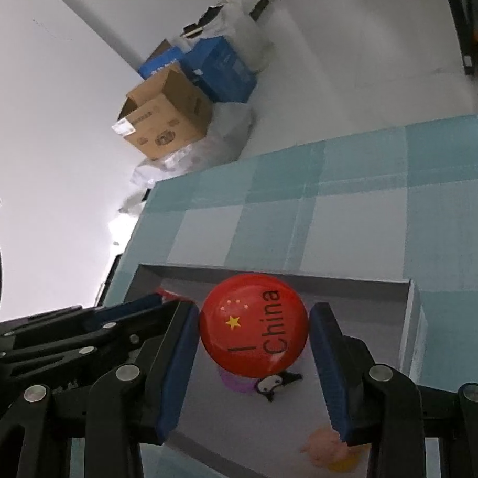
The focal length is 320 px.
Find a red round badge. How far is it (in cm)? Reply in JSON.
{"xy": [253, 320], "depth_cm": 11.1}
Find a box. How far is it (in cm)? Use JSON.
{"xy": [166, 114], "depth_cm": 93.2}
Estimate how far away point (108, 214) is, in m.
1.050
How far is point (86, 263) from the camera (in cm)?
98.2
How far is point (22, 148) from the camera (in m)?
0.789
